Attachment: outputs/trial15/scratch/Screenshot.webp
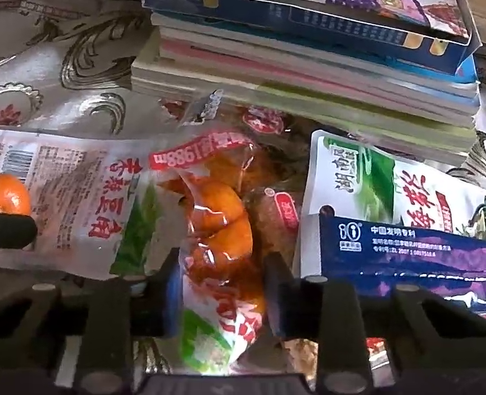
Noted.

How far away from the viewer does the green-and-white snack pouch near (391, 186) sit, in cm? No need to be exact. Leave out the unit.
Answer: 21
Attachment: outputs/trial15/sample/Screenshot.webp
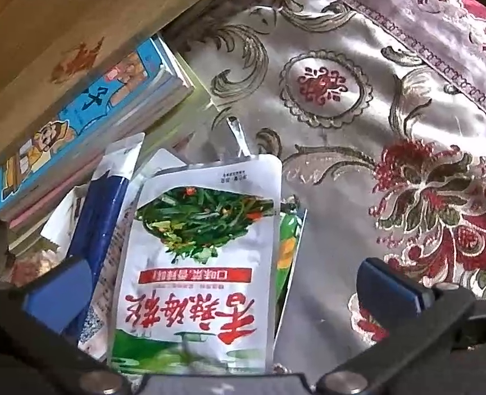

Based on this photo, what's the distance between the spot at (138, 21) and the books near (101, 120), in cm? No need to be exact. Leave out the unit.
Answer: 10
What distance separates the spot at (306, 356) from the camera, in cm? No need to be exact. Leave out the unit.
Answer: 22
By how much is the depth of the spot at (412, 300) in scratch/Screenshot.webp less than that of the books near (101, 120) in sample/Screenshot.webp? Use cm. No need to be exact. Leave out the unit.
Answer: 23
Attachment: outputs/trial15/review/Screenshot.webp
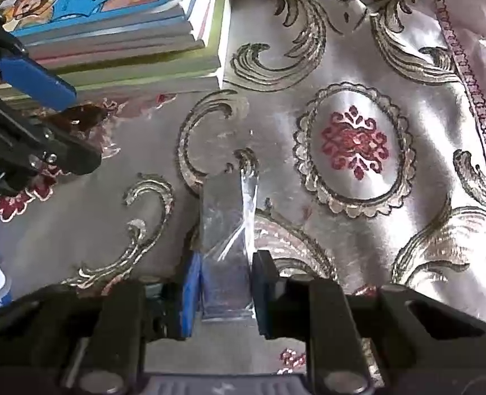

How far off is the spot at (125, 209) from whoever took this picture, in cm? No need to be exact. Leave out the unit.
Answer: 21
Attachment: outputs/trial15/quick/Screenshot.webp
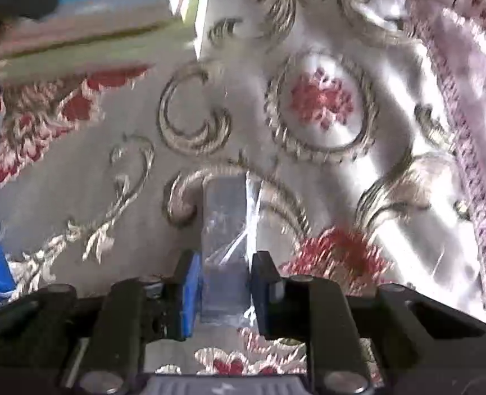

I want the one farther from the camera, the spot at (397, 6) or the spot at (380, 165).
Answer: spot at (397, 6)
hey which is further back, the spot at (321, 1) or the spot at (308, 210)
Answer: spot at (321, 1)
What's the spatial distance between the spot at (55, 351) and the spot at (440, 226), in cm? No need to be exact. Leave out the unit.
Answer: 17
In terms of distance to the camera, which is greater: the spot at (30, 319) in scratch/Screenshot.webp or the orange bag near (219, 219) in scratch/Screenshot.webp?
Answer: orange bag near (219, 219) in scratch/Screenshot.webp
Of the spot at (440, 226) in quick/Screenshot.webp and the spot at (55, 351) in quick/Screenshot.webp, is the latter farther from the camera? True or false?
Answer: false
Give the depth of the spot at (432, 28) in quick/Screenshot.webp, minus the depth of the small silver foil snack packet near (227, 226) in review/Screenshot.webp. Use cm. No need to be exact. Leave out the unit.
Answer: 9
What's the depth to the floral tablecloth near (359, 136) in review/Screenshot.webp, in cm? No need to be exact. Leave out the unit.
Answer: 21
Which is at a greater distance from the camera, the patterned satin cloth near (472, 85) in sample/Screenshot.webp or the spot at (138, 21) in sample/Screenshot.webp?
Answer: spot at (138, 21) in sample/Screenshot.webp
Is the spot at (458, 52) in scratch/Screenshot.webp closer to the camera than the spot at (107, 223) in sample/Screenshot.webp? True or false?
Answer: true
